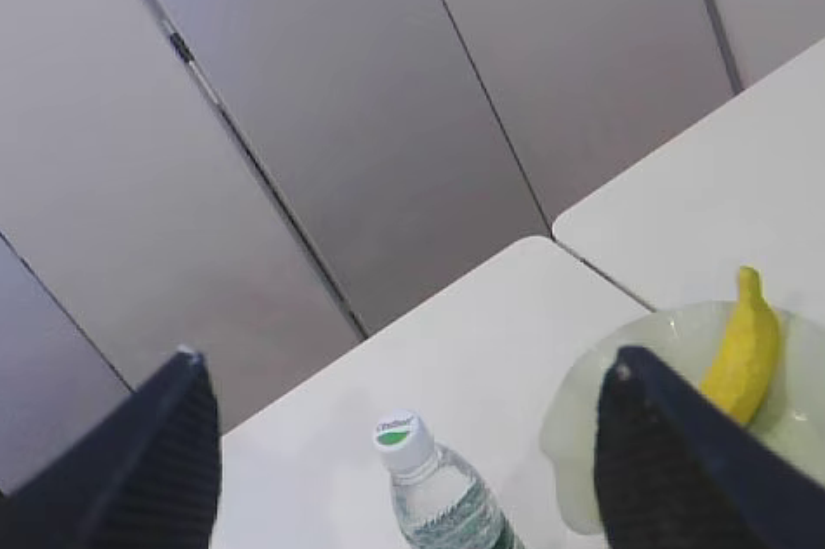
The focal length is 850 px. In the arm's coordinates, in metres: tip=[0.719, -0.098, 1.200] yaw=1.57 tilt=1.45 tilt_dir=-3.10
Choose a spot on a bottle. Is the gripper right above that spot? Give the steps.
Bottle: at (461, 527)
Where the gripper would land: below the picture
Error right in the picture ≈ -0.093 m
Error up in the picture ≈ 0.246 m
Picture right, in the arm's axes = (cos(yaw), sin(yaw)) = (cos(1.57), sin(1.57)) = (0.001, 1.000)
Picture up, in the arm's axes = (-sin(yaw), cos(yaw)) = (-1.000, 0.001)
Move = error right · picture right + error up · picture up = -0.093 · (0.001, 1.000) + 0.246 · (-1.000, 0.001) = (-0.246, -0.093) m
New position = tip + move = (0.719, -0.098) + (-0.246, -0.093) = (0.473, -0.191) m
Distance to move = √((-0.246)² + (-0.093)²) = 0.263 m
Lined up (within 0.02 m)? 0.263 ≥ 0.02, so no
